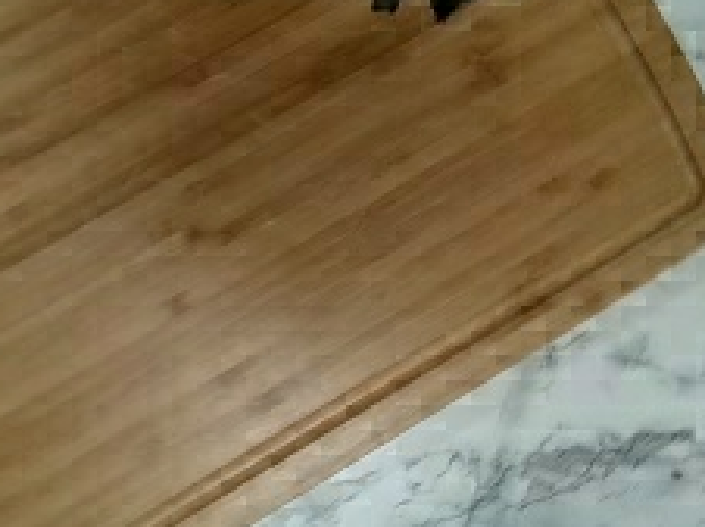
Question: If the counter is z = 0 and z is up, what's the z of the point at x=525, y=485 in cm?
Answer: 0.0 centimetres

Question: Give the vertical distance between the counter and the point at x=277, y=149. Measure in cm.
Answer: 1.7 centimetres

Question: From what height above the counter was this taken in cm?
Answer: 40.7 centimetres

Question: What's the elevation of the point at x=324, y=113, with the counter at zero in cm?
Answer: 1.7 centimetres

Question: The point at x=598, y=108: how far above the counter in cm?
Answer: 1.6 centimetres

